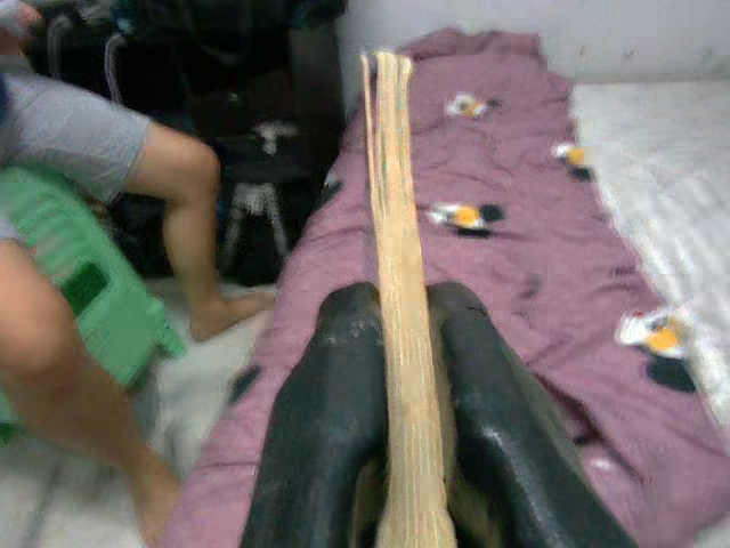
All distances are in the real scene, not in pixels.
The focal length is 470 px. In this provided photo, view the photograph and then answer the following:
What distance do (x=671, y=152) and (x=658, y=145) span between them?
3.4 cm

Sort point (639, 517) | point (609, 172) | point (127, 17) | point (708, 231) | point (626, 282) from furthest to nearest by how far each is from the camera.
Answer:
point (127, 17)
point (609, 172)
point (708, 231)
point (626, 282)
point (639, 517)

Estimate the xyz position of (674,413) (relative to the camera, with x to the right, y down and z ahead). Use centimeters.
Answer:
(29.4, 13.3, 44.5)

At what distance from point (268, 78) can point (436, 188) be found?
0.499 meters

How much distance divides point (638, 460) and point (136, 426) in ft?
2.430

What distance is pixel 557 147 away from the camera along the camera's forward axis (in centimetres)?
87.5

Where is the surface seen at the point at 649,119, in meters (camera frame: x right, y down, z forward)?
(0.634, -0.350, 1.045)

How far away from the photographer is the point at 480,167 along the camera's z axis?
0.876m

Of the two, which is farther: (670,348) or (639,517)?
(670,348)

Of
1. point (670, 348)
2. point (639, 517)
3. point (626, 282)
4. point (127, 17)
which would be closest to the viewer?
point (639, 517)

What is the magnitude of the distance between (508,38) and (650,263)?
813mm

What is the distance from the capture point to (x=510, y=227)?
2.399 ft

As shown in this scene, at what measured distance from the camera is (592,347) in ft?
1.715

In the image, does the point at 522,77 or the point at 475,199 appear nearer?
the point at 475,199

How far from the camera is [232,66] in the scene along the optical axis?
103.8 centimetres

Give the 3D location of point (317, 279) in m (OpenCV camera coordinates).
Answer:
(-0.074, 0.007, 0.682)

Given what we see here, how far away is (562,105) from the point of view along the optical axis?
1.059 meters

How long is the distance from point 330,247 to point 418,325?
2.202 ft

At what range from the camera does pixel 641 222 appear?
29.19 inches

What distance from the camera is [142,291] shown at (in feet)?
3.208

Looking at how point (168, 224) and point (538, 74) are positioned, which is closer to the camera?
point (168, 224)

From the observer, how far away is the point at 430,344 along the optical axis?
0.078 meters

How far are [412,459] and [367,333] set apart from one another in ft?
0.063
